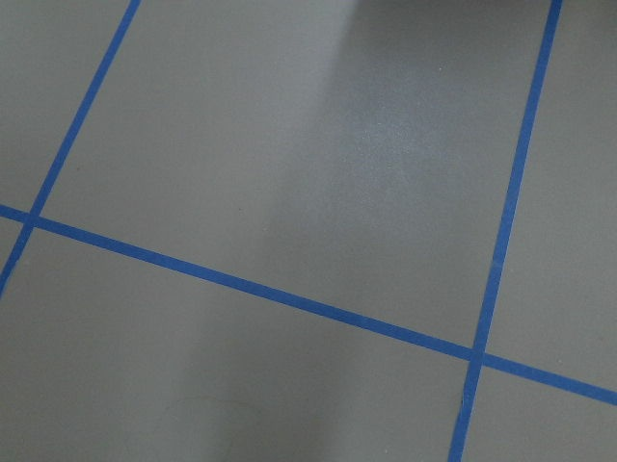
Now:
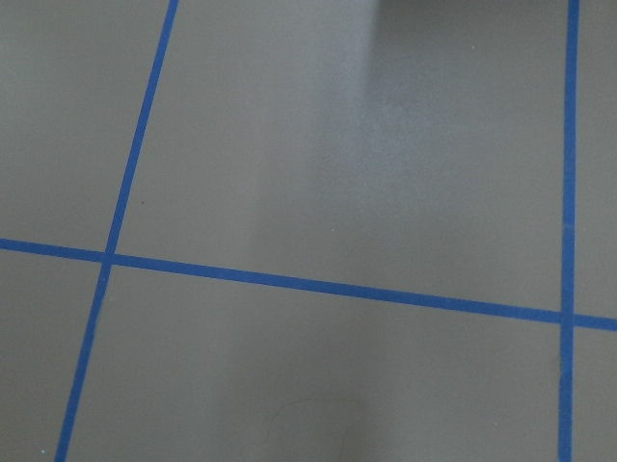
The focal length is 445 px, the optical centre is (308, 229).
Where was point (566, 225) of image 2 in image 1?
[495, 264]
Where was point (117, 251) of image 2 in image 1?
[42, 214]
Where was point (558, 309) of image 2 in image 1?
[470, 346]
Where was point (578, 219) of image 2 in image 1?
[508, 260]
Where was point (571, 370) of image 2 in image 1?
[471, 408]
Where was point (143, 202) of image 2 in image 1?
[78, 168]
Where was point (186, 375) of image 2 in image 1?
[88, 351]
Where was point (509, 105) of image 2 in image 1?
[463, 134]
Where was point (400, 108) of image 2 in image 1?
[355, 118]
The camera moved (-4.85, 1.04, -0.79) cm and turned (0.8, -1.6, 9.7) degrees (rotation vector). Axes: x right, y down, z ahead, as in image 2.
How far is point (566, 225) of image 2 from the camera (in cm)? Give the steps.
In image 1: (495, 264)
Lens distortion: small
With the camera's turn undone = (495, 264) rotated by (-0.8, 1.6, -9.7) degrees = (514, 237)
Disparity in x = 514 - 566 = -52 px
Pixels from centre = 514 - 308 = 206 px
Depth = (focal length × move right - pixels from centre × move ahead) / disparity = (445 × (-4.85) - 206 × (-0.79)) / (-52) = (-2158.25 - (-162.74)) / (-52) = -1995.51 / (-52) = 38.4 cm
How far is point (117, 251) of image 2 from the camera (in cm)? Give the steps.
In image 1: (42, 214)
Lens distortion: small
With the camera's turn undone = (42, 214) rotated by (-0.8, 1.6, -9.7) degrees = (60, 264)
Disparity in x = 60 - 117 = -57 px
Pixels from centre = 60 - 308 = -248 px
Depth = (focal length × move right - pixels from centre × move ahead) / disparity = (445 × (-4.85) - (-248) × (-0.79)) / (-57) = (-2158.25 - 195.92) / (-57) = -2354.17 / (-57) = 41.3 cm
